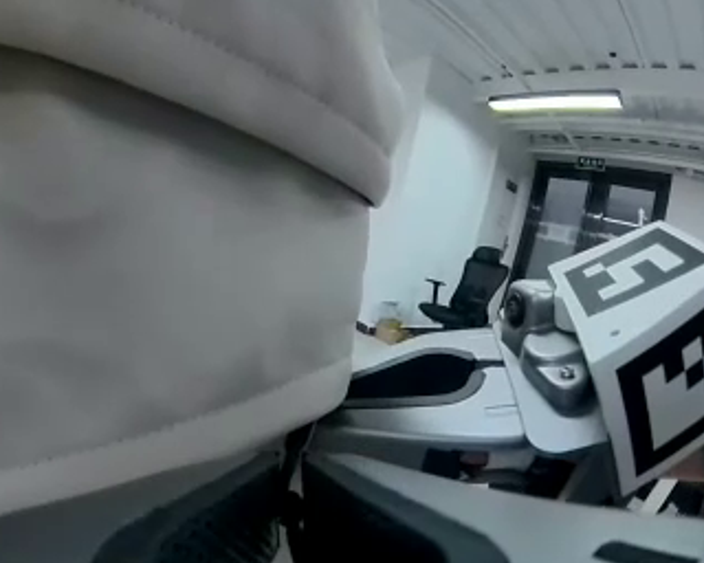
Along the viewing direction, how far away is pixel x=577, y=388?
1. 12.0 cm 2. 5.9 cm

1.

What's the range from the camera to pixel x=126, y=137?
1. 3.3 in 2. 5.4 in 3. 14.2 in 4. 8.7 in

1.

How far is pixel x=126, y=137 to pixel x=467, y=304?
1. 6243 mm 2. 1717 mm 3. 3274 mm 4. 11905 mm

3.

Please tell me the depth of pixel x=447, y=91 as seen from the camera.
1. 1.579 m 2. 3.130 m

2.

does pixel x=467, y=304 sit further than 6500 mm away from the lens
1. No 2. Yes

1.

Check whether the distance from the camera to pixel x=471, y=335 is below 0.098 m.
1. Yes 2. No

2.

